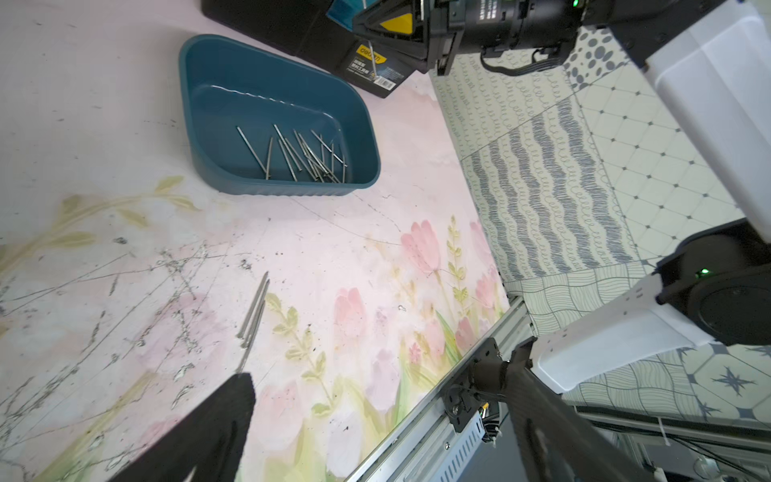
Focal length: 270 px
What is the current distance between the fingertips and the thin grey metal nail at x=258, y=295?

approx. 26.5 centimeters

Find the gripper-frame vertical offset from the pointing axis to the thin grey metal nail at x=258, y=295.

down by 11.5 centimeters

